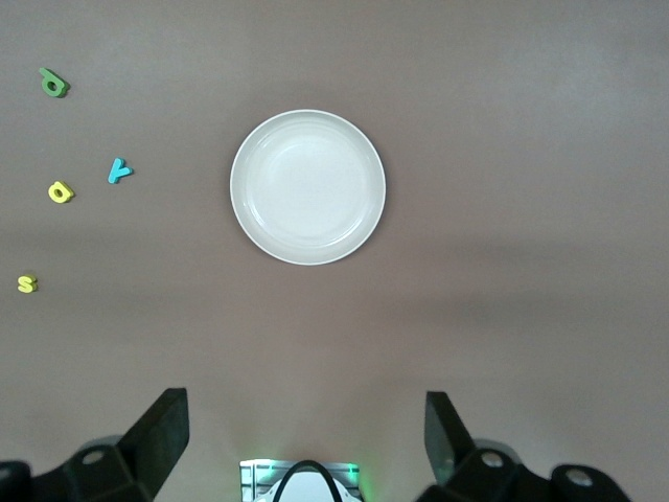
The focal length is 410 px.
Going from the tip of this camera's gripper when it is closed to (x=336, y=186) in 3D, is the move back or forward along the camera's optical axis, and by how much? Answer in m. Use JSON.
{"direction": "forward", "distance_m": 0.370}

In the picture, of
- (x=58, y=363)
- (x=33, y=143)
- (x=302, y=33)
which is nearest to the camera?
(x=302, y=33)

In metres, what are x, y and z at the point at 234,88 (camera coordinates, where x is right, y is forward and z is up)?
(-0.128, 0.505, 0.206)

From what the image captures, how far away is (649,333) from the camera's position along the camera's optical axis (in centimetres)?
59.6

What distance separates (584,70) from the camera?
49.9cm

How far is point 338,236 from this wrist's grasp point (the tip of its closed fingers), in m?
0.39

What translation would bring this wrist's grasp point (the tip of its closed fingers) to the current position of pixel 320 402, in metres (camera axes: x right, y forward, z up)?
(-0.015, 0.466, -0.173)

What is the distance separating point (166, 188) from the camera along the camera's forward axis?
54.0 cm

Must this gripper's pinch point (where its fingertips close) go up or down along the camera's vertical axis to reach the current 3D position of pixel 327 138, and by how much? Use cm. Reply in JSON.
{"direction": "up", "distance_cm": 20.5}

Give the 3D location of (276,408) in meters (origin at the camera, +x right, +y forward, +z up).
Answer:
(-0.095, 0.633, -0.244)

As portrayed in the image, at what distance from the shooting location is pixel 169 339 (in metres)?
0.60

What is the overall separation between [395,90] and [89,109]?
39.0 centimetres

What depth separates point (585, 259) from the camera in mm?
566

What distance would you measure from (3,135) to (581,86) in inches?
29.24

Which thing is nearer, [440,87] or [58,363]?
[440,87]

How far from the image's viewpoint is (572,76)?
1.644ft

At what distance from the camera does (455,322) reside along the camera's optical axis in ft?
1.94

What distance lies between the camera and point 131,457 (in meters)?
0.11

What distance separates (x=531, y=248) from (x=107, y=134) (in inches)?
23.19

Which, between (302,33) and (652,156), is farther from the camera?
(652,156)

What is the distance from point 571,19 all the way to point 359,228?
1.181 feet

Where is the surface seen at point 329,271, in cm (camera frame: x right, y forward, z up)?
(-1.0, 57.1, -2.6)

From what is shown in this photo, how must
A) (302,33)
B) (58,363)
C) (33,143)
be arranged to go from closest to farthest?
(302,33) → (33,143) → (58,363)

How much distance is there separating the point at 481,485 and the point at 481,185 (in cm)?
49.2

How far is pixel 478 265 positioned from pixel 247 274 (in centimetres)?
32.6

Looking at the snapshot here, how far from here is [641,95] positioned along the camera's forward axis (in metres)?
0.51

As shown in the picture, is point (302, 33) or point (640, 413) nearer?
point (302, 33)
